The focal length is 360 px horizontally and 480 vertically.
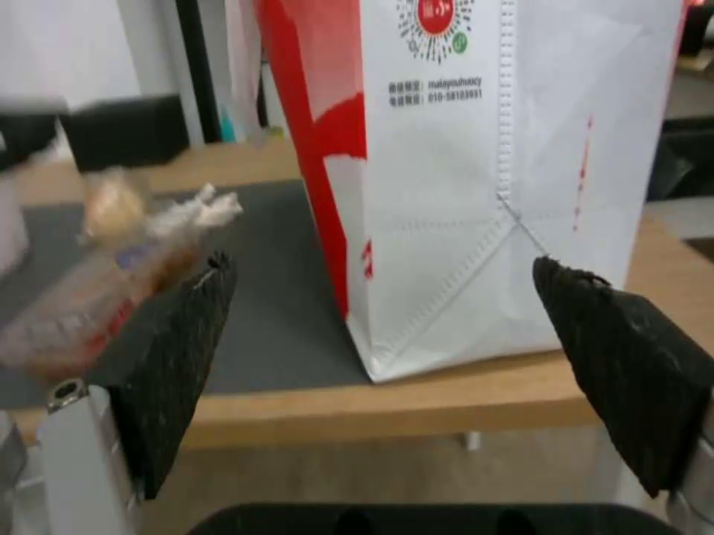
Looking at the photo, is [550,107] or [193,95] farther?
[193,95]

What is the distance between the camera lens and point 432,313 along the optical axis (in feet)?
0.89

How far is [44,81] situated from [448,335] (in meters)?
1.06

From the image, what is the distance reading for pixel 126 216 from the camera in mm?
513

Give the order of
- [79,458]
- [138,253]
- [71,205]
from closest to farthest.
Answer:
[79,458], [138,253], [71,205]

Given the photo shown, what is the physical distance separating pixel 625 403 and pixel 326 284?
0.34 meters

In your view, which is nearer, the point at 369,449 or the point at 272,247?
the point at 272,247

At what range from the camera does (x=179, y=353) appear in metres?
0.09

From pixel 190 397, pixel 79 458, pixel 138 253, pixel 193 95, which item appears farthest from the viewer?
pixel 193 95

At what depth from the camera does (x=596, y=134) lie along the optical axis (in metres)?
0.24

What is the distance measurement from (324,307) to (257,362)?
83 mm

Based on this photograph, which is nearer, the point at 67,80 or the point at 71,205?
the point at 71,205

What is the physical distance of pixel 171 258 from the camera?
1.449 feet

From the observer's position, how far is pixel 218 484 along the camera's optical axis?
1.12m

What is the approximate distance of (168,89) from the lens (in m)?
0.98

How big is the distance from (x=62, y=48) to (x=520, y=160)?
1.03 m

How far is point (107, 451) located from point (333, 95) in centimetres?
21.1

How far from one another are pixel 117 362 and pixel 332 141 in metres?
0.20

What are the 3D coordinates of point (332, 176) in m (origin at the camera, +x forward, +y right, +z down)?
(0.263, -0.018, -0.049)

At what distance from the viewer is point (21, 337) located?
1.086 ft

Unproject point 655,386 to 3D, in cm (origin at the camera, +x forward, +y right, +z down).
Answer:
(7.9, 6.6, 2.0)

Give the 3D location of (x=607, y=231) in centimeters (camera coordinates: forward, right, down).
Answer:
(25.7, 17.9, -1.9)

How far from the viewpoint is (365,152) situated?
0.24 m
